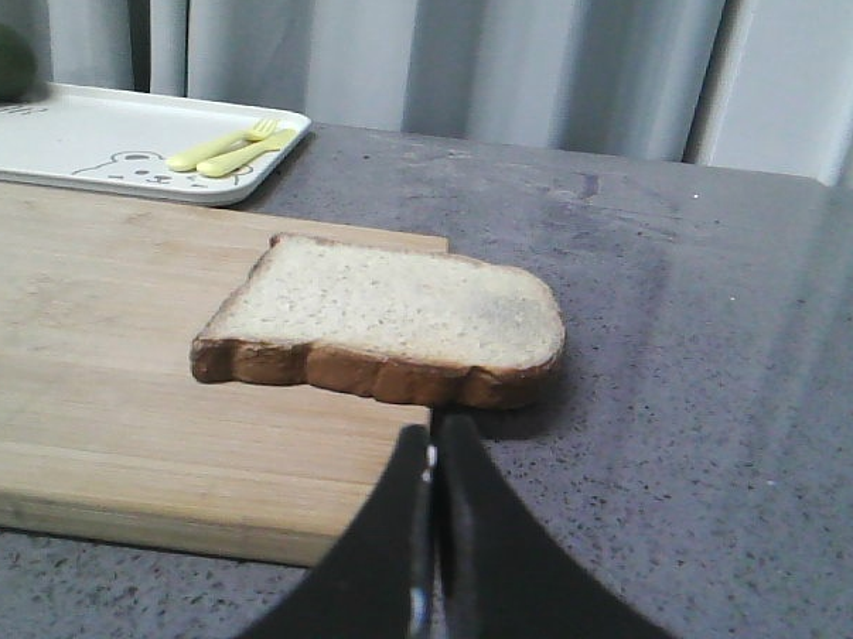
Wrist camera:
What's the approach-axis offset to the dark brown crust from the fingertips? Tell me briefly. -> About 12.9 centimetres.
How far must I translate sideways so my jaws align with the dark brown crust? Tell me briefly. -> Maybe 3.0 centimetres left.
